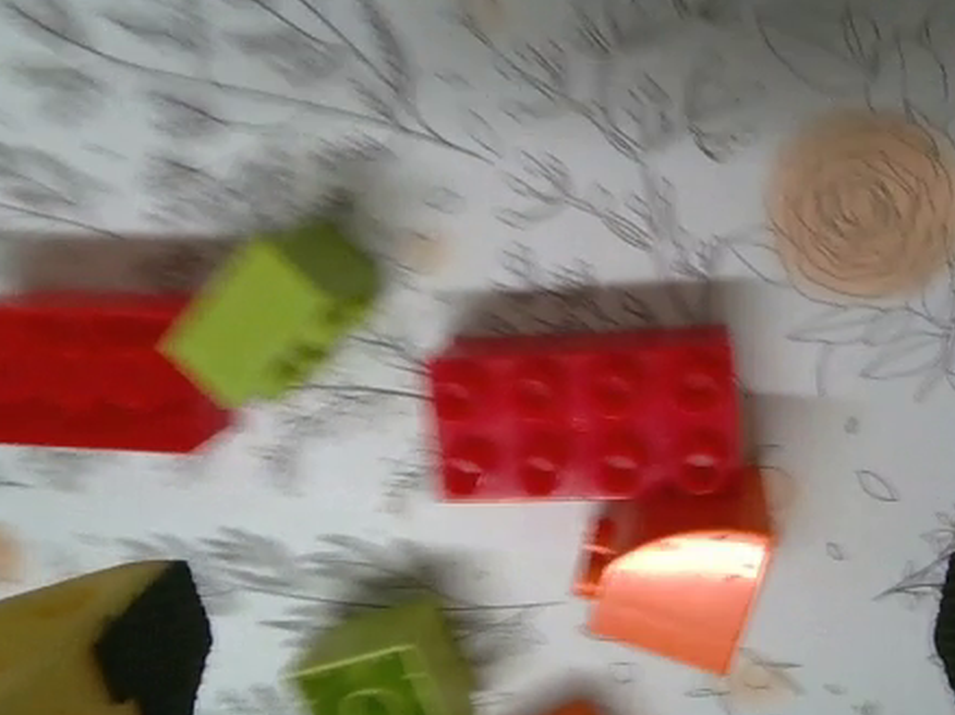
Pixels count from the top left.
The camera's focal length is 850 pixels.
- In image coordinates where y increases downward, which object has the bigger y value: the light green lego at pixel column 269, row 312 or the orange lego at pixel column 683, row 589?
- the orange lego
- To crop the light green lego at pixel column 269, row 312 out of this picture while leaving the orange lego at pixel column 683, row 589 in, which edge, right or left, should the crop come from?
- left
